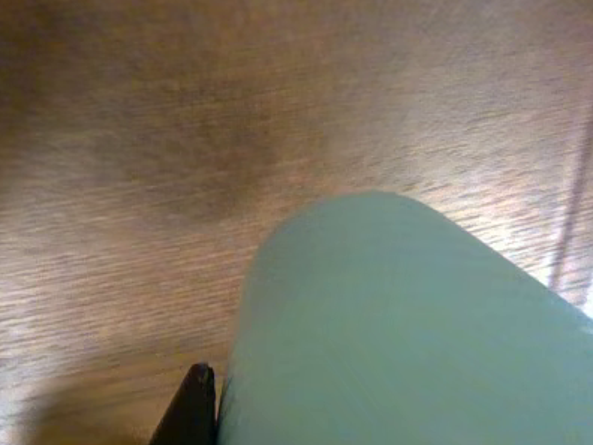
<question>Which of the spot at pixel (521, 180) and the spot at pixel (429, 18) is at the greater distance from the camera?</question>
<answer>spot at pixel (521, 180)</answer>
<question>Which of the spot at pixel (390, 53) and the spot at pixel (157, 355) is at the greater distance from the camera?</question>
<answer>spot at pixel (157, 355)</answer>
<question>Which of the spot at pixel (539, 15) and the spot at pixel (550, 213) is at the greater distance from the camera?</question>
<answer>spot at pixel (550, 213)</answer>
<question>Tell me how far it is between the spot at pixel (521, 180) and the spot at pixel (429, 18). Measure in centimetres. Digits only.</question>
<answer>7</answer>
